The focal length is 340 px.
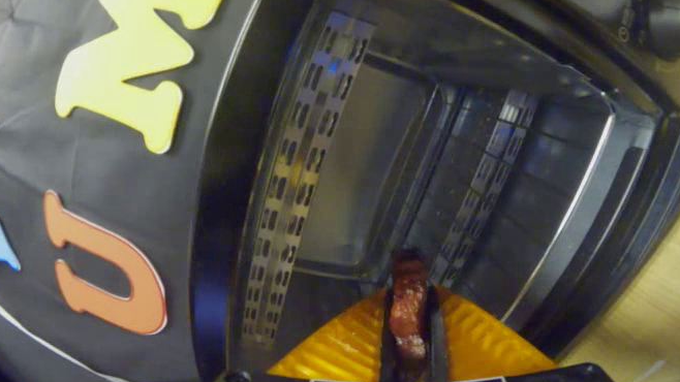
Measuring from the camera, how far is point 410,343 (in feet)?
0.324

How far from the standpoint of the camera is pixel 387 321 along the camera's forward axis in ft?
0.361

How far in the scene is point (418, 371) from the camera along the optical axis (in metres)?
0.096

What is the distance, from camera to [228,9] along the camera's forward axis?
414 mm

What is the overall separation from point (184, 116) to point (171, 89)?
0.054 meters

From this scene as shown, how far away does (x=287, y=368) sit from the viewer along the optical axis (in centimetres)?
8.2

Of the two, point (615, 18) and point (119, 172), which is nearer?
point (615, 18)

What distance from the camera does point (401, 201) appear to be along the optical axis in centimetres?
41.1

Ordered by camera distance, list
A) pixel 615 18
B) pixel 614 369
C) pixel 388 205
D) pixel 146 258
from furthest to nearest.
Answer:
1. pixel 146 258
2. pixel 388 205
3. pixel 614 369
4. pixel 615 18

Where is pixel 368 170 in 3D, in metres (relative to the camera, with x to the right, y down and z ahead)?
(0.036, -0.029, 0.420)

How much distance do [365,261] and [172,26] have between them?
49.9 cm

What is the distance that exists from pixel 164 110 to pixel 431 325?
510mm

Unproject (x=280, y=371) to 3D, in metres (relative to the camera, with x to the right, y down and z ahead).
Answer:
(-0.019, 0.058, 0.080)

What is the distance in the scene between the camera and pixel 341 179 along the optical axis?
1.364 feet

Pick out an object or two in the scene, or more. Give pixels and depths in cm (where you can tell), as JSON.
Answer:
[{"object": "wire rack", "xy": [485, 195]}, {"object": "food", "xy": [408, 304], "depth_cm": 11.0}]

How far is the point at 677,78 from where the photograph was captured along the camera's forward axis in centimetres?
8.1

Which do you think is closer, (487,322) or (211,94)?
(487,322)

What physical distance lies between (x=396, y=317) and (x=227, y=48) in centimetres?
48.3
